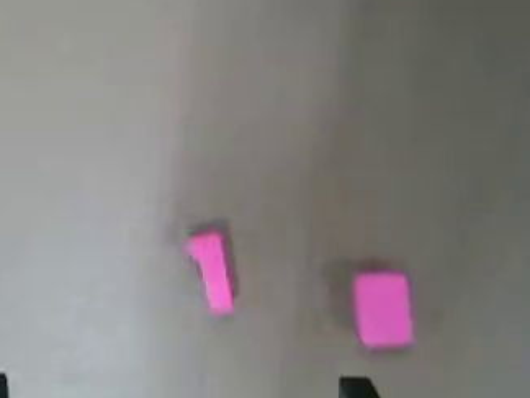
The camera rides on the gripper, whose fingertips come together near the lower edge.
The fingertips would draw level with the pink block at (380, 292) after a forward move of 13 centimetres.
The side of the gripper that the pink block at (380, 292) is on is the right.
